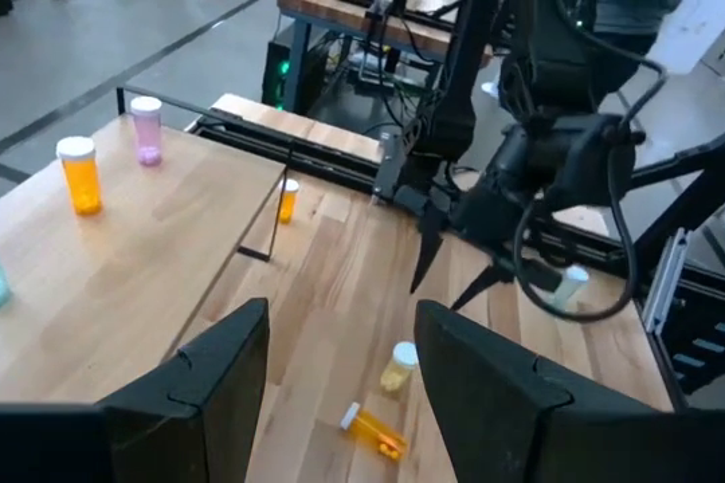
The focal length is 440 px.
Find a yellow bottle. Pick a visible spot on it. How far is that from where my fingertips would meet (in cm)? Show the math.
Where the fingertips would meet: at (350, 321), depth ≈ 11.0 cm
Yellow bottle: at (371, 431), depth ≈ 41.5 cm
Forward = object depth − fingertip depth = 41.5 − 11.0 = 30.5 cm
Right of the fingertips ≈ 4.8 cm
Down from the fingertips ≈ 16.0 cm
Straight-line distance = √(forward² + right² + down²) = √(30.5² + 4.8² + 16.0²) = 34.8 cm
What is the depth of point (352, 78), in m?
2.68
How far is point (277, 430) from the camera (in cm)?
41.3
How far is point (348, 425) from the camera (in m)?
0.42
